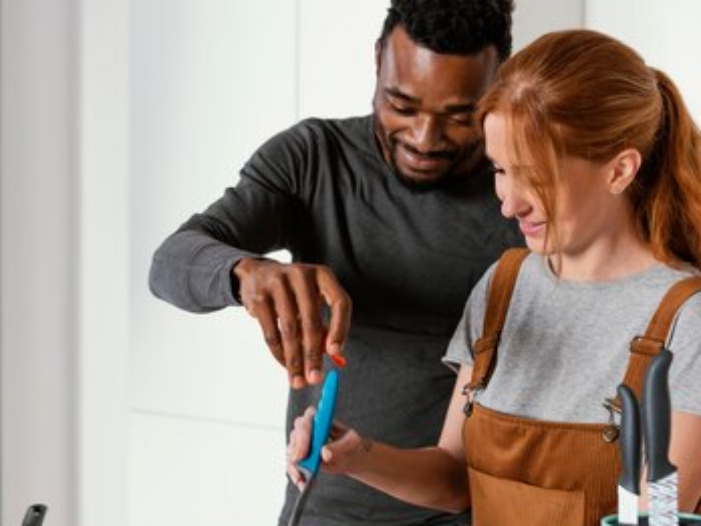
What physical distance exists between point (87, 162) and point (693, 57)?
76.7 inches

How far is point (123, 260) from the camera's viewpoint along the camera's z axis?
16.7 ft

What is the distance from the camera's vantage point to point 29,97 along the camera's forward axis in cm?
503

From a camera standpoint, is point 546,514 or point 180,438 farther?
point 180,438

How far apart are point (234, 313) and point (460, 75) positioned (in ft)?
7.01

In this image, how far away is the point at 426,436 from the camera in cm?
258

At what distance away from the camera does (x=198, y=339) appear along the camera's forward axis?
4.52 m

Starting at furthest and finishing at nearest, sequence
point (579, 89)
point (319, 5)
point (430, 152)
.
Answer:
point (319, 5) → point (430, 152) → point (579, 89)

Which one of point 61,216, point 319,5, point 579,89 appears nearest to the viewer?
point 579,89

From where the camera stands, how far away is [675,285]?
2.09 meters

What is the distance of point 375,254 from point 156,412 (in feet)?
7.26

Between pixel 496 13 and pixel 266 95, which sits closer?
pixel 496 13

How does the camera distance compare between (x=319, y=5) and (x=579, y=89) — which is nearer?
(x=579, y=89)

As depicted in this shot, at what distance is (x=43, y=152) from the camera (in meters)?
5.07

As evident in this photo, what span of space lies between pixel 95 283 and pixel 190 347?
2.23 feet

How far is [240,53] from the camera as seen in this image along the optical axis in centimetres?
442

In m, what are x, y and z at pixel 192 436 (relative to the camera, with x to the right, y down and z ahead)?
(-0.41, 0.45, 4.57)

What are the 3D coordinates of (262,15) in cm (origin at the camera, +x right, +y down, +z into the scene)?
(-22, -61, 436)

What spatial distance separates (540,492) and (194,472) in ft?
8.35

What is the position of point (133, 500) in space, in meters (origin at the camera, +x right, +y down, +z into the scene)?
(-0.60, 0.65, 4.80)

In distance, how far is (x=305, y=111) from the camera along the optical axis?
14.0ft

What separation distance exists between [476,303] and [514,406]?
21 centimetres

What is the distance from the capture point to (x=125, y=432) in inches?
203
